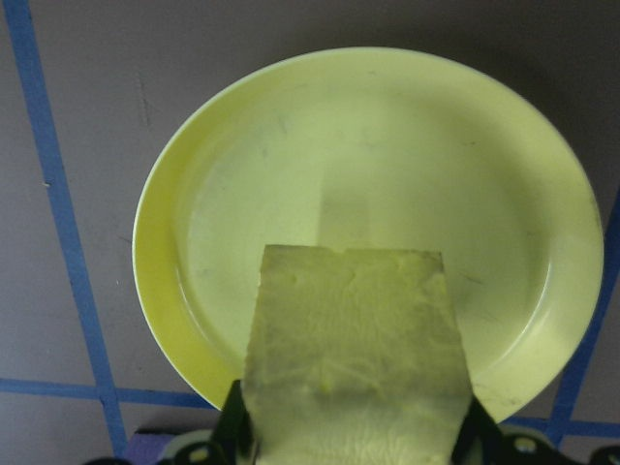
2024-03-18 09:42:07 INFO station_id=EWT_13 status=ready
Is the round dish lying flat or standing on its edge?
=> It is lying flat.
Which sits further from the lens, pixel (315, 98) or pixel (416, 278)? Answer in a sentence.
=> Pixel (315, 98) is farther.
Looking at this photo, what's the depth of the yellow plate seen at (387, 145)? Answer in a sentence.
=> It's 17.3 cm away.
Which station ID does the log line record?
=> The log line records the station ID EWT_13.
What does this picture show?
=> It shows a round yellow plate on a dark surface crossed by strips of blue tape, with a pale yellowish piece of the gripper in front of it and a bit of something purple at the bottom edge.
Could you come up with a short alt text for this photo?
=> Overhead view of a gripper reaching over a yellow plate on a dark surface marked with blue tape.
